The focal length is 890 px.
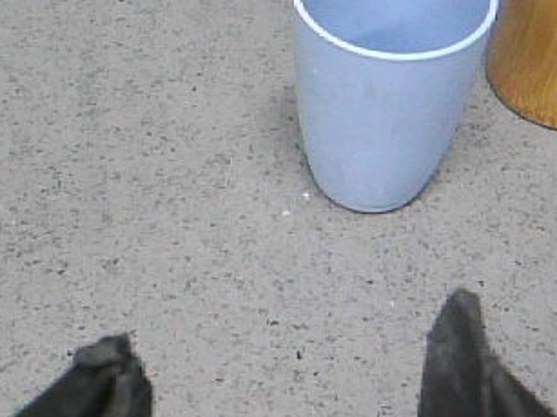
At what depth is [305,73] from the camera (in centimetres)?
34.3

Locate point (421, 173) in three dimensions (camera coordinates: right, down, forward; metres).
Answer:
(0.061, -0.015, 0.378)

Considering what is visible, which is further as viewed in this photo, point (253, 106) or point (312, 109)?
point (253, 106)

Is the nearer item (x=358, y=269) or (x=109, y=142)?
(x=358, y=269)

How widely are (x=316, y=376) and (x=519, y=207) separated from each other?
0.420 feet

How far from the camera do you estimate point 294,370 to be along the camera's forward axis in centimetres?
35.2

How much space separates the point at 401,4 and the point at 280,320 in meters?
0.14

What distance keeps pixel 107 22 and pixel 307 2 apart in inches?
6.74

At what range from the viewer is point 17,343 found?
0.36 meters

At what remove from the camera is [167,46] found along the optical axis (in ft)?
1.56

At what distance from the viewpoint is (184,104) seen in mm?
447

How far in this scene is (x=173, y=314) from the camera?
368 mm

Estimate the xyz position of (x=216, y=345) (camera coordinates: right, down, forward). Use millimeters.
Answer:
(-25, 55, 359)

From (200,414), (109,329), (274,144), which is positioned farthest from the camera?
(274,144)

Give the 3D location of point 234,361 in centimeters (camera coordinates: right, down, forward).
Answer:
(-1.7, 6.1, 35.4)

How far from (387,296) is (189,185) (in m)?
0.11

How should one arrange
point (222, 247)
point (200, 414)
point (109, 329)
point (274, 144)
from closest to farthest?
point (200, 414) → point (109, 329) → point (222, 247) → point (274, 144)

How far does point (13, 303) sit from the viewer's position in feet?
1.22

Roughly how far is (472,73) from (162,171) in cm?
15.6

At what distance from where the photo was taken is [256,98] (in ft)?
1.47

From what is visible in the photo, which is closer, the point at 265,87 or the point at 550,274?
the point at 550,274

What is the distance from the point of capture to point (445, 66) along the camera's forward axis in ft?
1.04

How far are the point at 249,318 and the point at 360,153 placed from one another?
8.2cm
